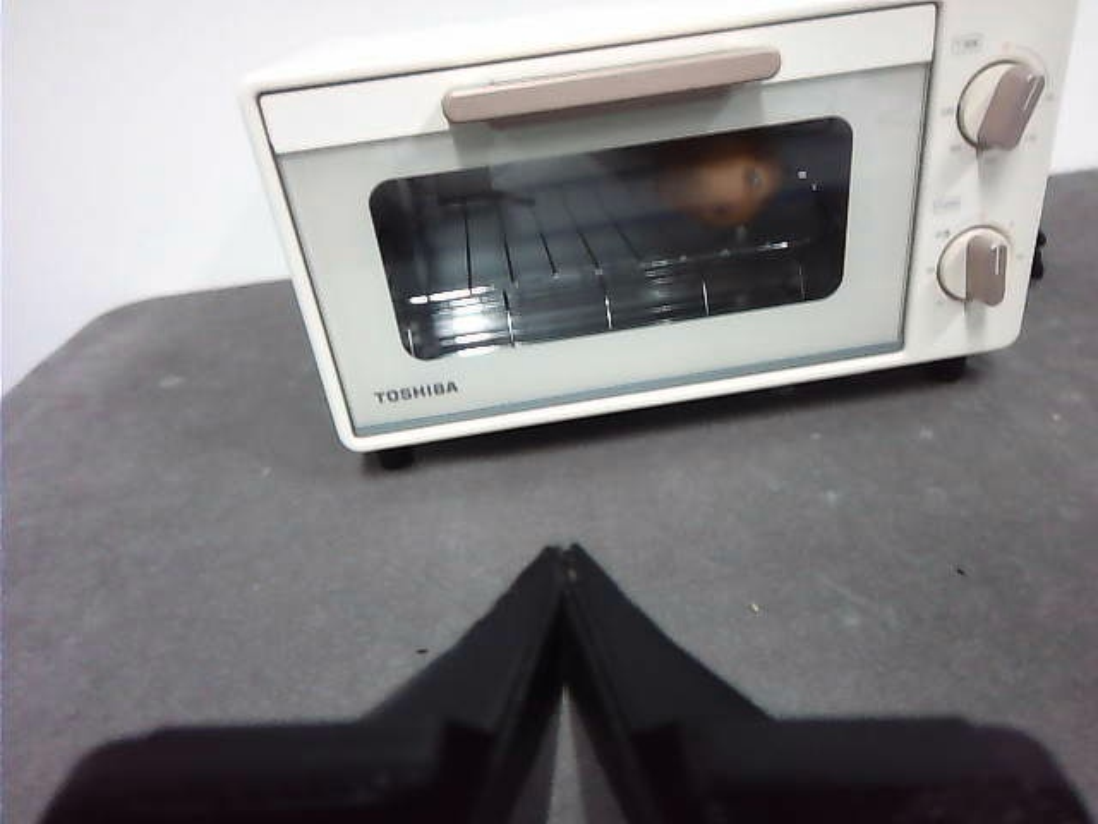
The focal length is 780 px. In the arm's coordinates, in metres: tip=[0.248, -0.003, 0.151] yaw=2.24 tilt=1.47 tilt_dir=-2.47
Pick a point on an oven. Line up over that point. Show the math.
Oven: at (599, 378)
Where the gripper would land: below the picture
Offset right in the picture ≈ 0.011 m
Offset up in the picture ≈ 0.270 m
Picture right, in the arm's axes = (cos(yaw), sin(yaw)) = (cos(2.24), sin(2.24)) = (-0.620, 0.784)
Picture up, in the arm's axes = (-sin(yaw), cos(yaw)) = (-0.784, -0.620)
Move = offset right * picture right + offset up * picture up = 0.011 * (-0.620, 0.784) + 0.270 * (-0.784, -0.620) = (-0.219, -0.159) m
Goal = tip + move = (0.248, -0.003) + (-0.219, -0.159) = (0.029, -0.162) m
Length of the move = sqrt((-0.219)^2 + (-0.159)^2) = 0.271 m
Lined up already (within 0.02 m)? 0.271 >= 0.02, so no
